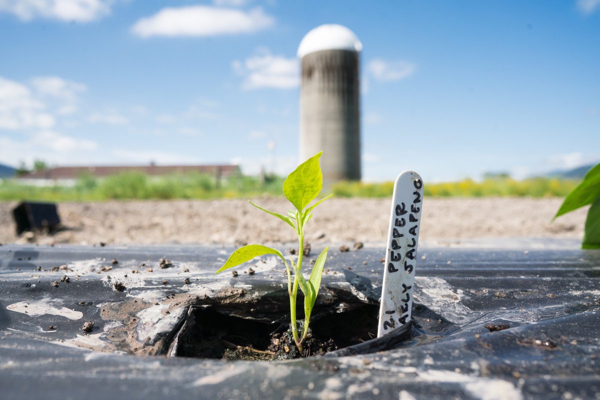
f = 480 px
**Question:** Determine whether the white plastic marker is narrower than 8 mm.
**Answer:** no

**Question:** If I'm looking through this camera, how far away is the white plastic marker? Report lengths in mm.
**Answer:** 324 mm

